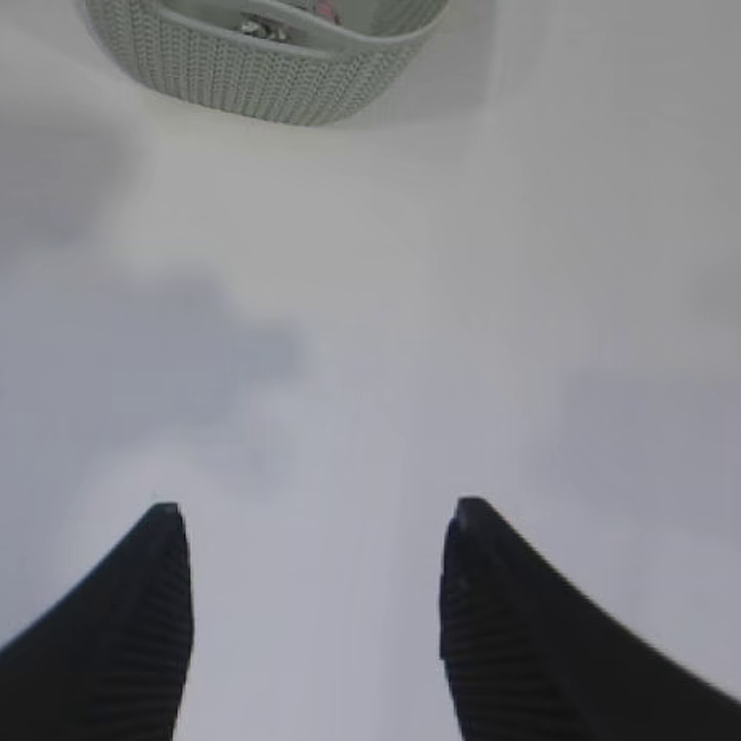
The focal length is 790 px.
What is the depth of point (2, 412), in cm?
31.8
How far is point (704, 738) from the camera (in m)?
0.063
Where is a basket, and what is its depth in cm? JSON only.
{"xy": [272, 65], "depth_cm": 30.8}
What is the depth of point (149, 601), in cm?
9.2
